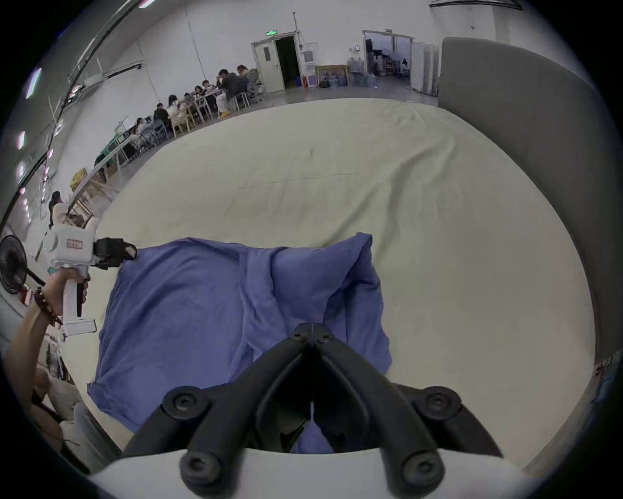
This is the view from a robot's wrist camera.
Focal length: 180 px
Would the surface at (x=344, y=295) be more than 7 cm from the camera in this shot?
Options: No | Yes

Yes

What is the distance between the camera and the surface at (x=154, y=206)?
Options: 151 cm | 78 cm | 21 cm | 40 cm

40 cm

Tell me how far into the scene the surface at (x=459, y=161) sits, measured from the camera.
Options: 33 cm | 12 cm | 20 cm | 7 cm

33 cm

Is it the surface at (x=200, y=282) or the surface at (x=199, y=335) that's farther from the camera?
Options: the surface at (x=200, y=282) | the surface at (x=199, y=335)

the surface at (x=200, y=282)

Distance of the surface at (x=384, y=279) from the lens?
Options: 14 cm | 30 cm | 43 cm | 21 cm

21 cm

